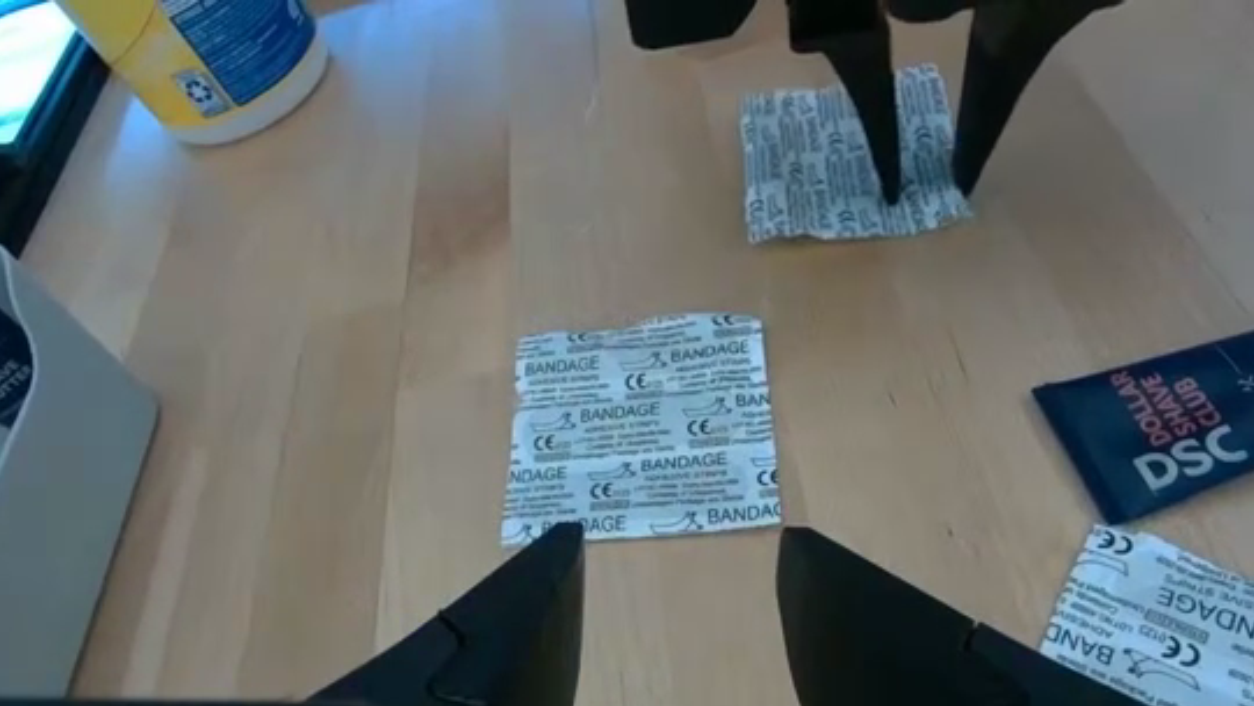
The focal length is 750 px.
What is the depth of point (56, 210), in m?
0.43
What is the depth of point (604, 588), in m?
0.23
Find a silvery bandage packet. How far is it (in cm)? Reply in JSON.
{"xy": [642, 426], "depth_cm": 25.6}
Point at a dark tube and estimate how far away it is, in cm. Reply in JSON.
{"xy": [1173, 421], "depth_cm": 20.2}
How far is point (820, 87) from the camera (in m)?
0.33
